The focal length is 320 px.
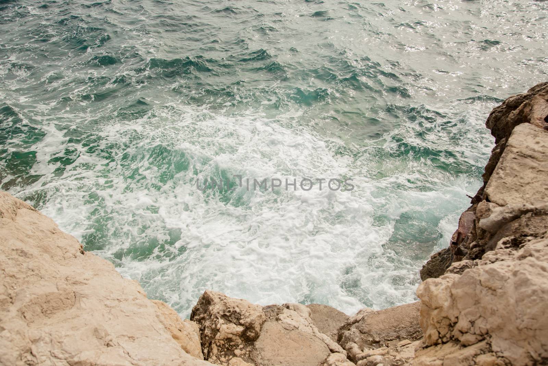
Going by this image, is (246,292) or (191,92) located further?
(191,92)

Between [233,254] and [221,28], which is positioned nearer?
[233,254]

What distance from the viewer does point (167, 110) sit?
43.2ft

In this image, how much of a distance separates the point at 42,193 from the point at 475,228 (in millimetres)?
10885

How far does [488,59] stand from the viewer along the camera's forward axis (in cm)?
1562

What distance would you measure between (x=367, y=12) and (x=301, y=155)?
15.4 m

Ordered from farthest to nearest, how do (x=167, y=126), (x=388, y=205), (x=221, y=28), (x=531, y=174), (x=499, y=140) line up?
(x=221, y=28)
(x=167, y=126)
(x=388, y=205)
(x=499, y=140)
(x=531, y=174)

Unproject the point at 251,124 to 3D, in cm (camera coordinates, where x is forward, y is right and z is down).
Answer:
(1234, -86, -225)

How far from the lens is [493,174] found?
3982 mm

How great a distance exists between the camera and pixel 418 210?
29.1 feet

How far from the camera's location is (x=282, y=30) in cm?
2003

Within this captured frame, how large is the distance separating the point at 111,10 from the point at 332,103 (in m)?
19.5

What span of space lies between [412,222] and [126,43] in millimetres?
18258

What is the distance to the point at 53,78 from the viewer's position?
15.5 meters

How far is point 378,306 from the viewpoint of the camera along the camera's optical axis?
21.7 ft

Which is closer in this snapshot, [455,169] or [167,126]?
[455,169]

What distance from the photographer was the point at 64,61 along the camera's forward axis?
16938 millimetres

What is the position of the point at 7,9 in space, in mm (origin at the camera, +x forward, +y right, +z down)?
(24016, -19912, -12933)

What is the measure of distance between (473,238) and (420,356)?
78.1 inches

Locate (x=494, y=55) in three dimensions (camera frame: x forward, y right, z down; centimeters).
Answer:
(1581, 1083, -626)

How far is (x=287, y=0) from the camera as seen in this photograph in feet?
81.2

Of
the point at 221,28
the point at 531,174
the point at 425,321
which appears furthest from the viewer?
the point at 221,28

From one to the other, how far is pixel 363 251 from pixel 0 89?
677 inches
